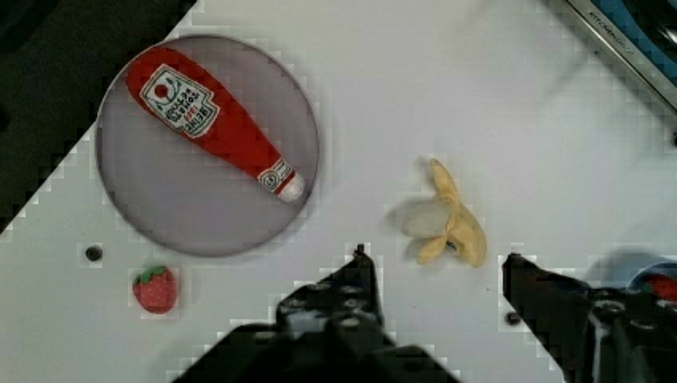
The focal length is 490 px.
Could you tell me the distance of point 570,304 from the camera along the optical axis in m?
0.134

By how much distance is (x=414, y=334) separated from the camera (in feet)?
1.867

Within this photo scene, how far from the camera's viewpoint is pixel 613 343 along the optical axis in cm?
11.5

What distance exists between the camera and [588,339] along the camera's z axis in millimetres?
124

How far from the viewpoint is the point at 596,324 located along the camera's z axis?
12.0 centimetres

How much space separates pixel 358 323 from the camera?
110 millimetres

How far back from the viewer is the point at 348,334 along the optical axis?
0.105 meters

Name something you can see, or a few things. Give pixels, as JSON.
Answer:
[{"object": "banana", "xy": [443, 219]}]
